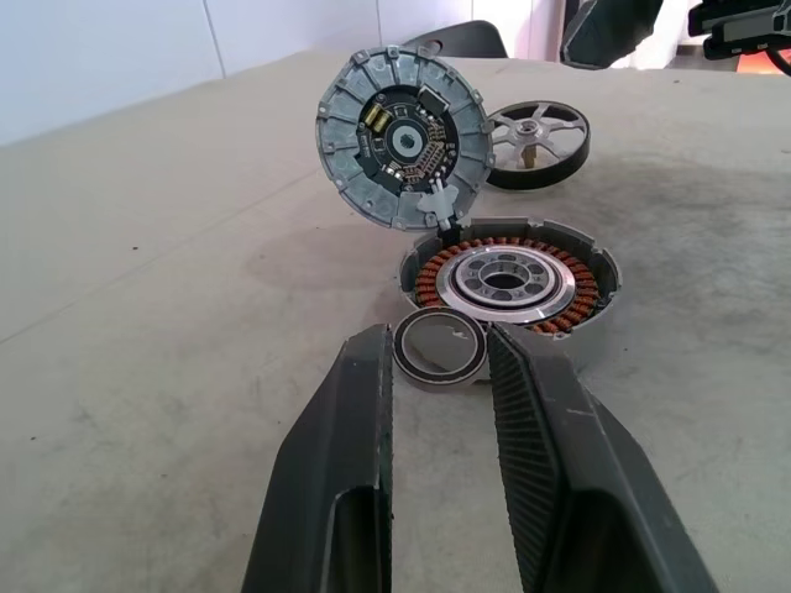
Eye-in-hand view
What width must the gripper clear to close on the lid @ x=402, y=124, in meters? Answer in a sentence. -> The real width of the lid @ x=402, y=124 is roughly 0.085 meters.
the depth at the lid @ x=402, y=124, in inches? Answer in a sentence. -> Relative to the camera, the lid @ x=402, y=124 sits at a depth of 9.2 inches.
